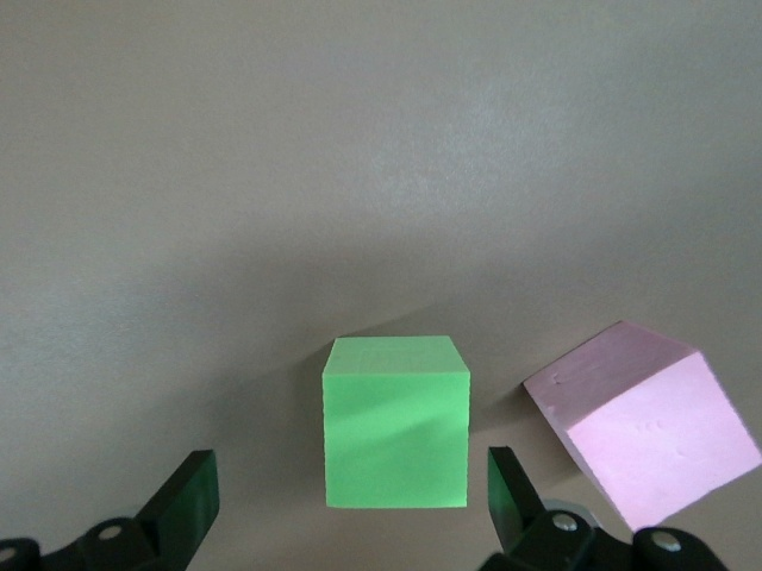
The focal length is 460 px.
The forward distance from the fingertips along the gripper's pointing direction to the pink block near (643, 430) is 0.026 m.
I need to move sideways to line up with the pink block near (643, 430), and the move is 0.119 m to the right.
